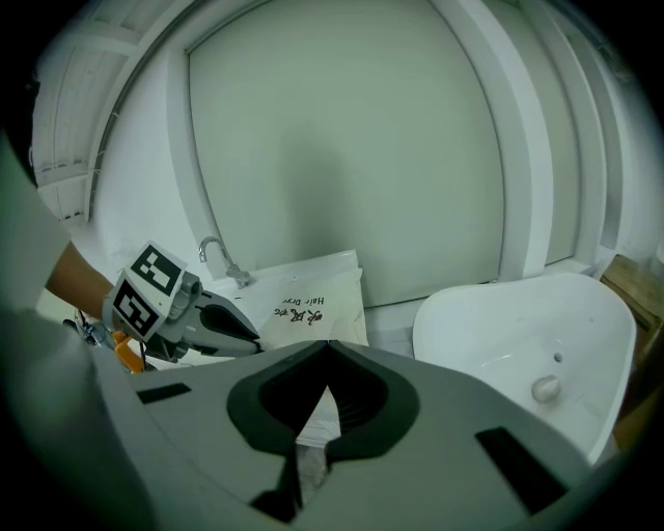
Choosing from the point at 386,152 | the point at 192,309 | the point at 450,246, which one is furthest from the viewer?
the point at 450,246

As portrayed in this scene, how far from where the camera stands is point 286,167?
2.015 feet

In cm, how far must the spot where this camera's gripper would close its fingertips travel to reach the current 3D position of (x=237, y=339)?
14.4

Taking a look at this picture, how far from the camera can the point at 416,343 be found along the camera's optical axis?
33.3 cm

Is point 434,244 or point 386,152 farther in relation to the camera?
point 434,244

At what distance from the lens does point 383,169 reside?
1.863 feet

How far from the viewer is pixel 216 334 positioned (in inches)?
6.29

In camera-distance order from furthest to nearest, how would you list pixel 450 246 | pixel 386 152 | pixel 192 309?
pixel 450 246, pixel 386 152, pixel 192 309

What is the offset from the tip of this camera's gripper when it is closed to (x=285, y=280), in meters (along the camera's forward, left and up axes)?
(0.498, 0.178, -0.011)

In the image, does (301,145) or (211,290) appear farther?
(211,290)

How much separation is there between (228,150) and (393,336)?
1233mm

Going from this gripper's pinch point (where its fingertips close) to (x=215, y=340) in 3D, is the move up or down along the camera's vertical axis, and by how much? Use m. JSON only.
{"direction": "down", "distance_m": 0.040}

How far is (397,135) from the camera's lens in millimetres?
502

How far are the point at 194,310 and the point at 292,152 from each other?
2.276ft

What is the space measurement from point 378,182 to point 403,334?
690mm

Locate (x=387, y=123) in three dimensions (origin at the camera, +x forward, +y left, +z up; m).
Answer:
(0.490, -0.224, 0.573)

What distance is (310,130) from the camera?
1.766 ft

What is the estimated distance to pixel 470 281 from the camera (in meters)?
0.694

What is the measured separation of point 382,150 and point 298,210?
44.1 cm

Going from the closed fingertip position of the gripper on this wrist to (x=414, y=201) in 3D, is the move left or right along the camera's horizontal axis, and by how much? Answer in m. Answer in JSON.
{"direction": "right", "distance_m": 0.357}

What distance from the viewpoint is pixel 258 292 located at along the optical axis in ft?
1.992

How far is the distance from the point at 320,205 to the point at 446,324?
27.22 inches

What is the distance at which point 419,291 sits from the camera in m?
0.757

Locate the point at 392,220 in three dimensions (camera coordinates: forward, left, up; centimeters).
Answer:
(64.2, -26.2, 19.2)

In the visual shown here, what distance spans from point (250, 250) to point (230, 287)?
235 mm

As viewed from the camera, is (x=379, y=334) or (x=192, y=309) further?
(x=379, y=334)

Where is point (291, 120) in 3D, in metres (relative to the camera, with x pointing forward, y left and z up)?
(0.529, 0.181, 0.628)
